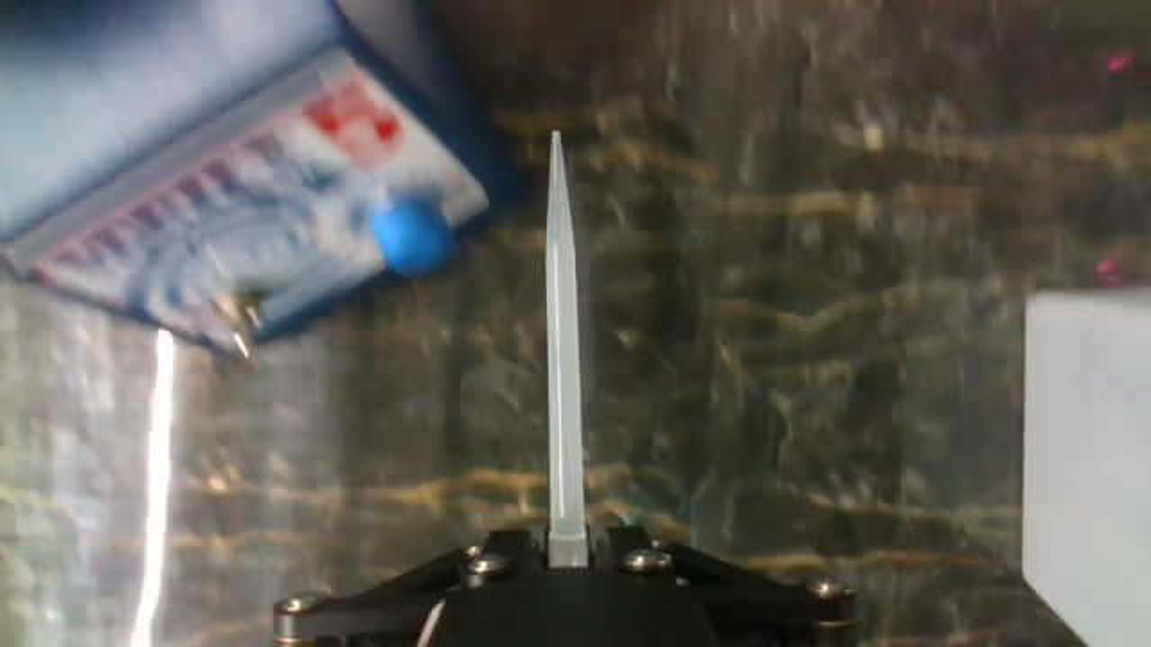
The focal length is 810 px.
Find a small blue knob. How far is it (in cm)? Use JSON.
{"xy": [414, 232], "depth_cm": 24.5}
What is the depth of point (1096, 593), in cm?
27.0
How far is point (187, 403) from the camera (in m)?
0.334
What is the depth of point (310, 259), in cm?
24.6
